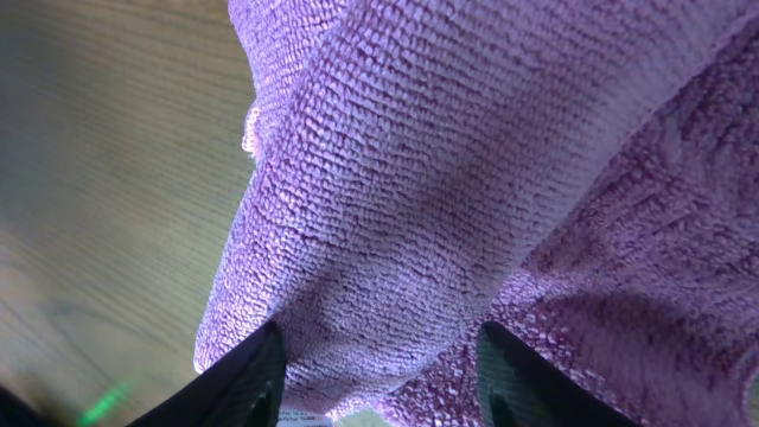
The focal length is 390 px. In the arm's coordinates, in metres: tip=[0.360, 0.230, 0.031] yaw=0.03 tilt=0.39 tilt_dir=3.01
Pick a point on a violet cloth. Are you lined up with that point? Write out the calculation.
Violet cloth: at (504, 144)
Spot straight below the gripper: (375, 353)
Gap right in the picture ~ 0.025 m
Gap up in the picture ~ 0.053 m
Picture right, in the arm's axes = (cos(yaw), sin(yaw)) = (cos(0.03), sin(0.03)) = (1.000, 0.030)
Picture up, in the arm's axes = (-sin(yaw), cos(yaw)) = (-0.030, 1.000)
Move = gap right * picture right + gap up * picture up = 0.025 * (1.000, 0.030) + 0.053 * (-0.030, 1.000) = (0.023, 0.054) m
New position = tip + move = (0.360, 0.230) + (0.023, 0.054) = (0.383, 0.284) m
Distance to move = sqrt(0.023**2 + 0.054**2) = 0.059 m
Lined up (within 0.02 m)? 0.059 >= 0.02, so no
